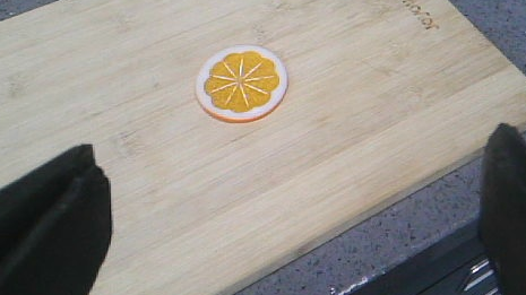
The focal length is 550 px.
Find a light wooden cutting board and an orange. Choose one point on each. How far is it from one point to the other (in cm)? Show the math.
Light wooden cutting board: pixel (399, 93), depth: about 34.3 cm
Orange: pixel (243, 79), depth: about 34.7 cm
Difference across the image: about 9.8 cm
Depth difference = 34.7 - 34.3 = 0.4 cm
Straight-line distance = sqrt(difference across the image^2 + depth difference^2) = sqrt(9.8^2 + 0.4^2) = 9.8 cm
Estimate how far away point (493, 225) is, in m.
0.099
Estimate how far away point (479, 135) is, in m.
0.324
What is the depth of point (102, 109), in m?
0.338
